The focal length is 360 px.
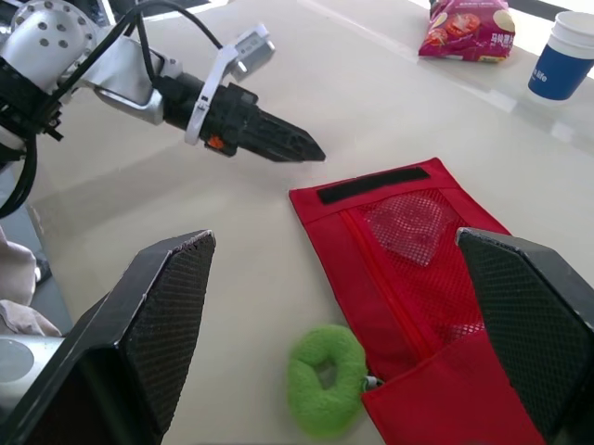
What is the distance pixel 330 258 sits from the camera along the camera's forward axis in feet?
1.07

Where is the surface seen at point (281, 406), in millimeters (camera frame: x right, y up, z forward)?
(-10, -126, 247)

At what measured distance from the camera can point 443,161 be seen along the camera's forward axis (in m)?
0.42

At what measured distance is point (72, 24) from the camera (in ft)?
0.95

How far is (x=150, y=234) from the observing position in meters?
0.35

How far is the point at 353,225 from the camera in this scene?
1.132 ft

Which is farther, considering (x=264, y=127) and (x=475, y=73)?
(x=475, y=73)

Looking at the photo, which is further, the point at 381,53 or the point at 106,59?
the point at 381,53

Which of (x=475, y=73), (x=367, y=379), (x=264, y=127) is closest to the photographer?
(x=367, y=379)

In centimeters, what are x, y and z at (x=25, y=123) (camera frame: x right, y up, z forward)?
(-22.5, 8.3, 29.6)

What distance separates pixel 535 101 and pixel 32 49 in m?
0.62

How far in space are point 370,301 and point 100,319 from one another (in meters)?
0.26

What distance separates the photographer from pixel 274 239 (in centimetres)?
34.8

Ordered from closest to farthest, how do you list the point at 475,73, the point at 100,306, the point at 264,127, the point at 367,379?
the point at 100,306 → the point at 367,379 → the point at 264,127 → the point at 475,73

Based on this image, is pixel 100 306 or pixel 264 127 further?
pixel 264 127

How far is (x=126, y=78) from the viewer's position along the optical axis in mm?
312

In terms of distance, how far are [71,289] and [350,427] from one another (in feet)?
0.84

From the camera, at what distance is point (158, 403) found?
0.07m

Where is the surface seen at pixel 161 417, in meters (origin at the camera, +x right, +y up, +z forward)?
(-0.025, -0.036, 0.067)

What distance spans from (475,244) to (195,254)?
7.2cm

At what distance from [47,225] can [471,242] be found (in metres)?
0.39

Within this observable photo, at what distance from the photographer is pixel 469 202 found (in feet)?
1.22

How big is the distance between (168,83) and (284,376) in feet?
0.86
